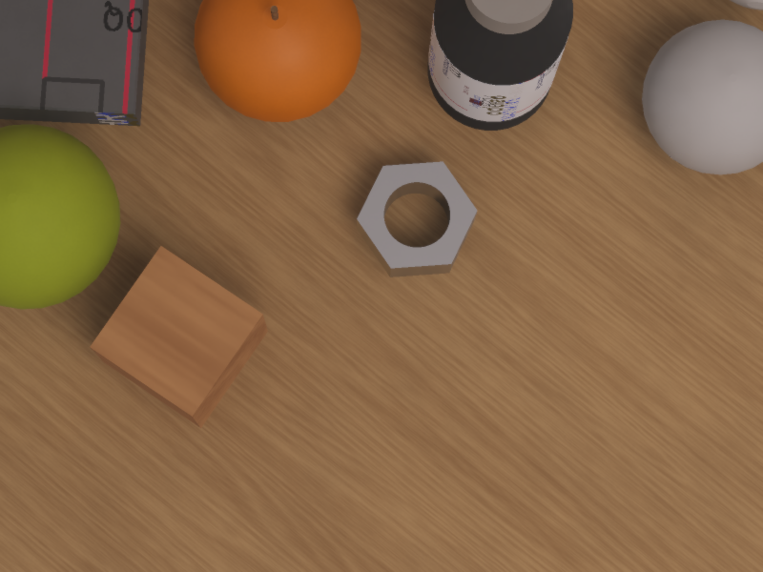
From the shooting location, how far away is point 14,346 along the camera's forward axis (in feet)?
2.668

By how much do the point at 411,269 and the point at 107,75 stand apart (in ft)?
0.438

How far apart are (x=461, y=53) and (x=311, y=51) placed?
0.200ft

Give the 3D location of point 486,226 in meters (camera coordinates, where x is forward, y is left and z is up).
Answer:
(0.822, -0.040, 0.022)

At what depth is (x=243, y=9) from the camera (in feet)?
2.552

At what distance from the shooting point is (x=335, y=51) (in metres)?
0.784

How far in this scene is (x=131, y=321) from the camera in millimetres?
771

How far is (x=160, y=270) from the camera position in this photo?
77.4 centimetres

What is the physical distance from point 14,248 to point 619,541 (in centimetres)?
24.5

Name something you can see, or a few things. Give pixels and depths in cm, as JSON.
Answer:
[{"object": "nut", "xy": [431, 186], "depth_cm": 80.5}]

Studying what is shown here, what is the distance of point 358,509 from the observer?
31.70 inches

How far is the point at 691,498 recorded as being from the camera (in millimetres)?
807

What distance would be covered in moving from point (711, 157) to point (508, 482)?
14.0 centimetres

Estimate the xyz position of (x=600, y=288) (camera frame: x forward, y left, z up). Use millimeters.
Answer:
(819, -82, -1)

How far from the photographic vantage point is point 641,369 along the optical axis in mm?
814

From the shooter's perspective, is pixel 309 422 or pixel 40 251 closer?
pixel 40 251
